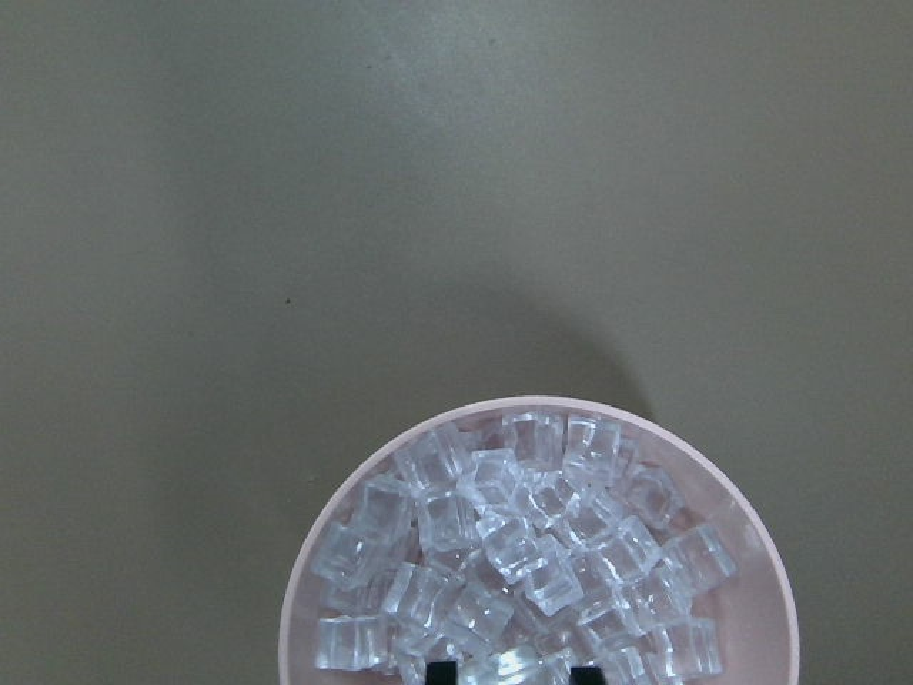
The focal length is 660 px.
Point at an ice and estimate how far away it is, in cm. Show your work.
Location: (350, 641)
Endpoints: (318, 642), (387, 642)
Span in the image = 387 - 318 = 69 px
Physical span ~ 3.0 cm
Distance from the camera = focal length * physical span / span in the image = 660 * 3.0 / 69 = 28.7 cm
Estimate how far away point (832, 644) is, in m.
0.348
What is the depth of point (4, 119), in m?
0.351
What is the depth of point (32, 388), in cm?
35.3
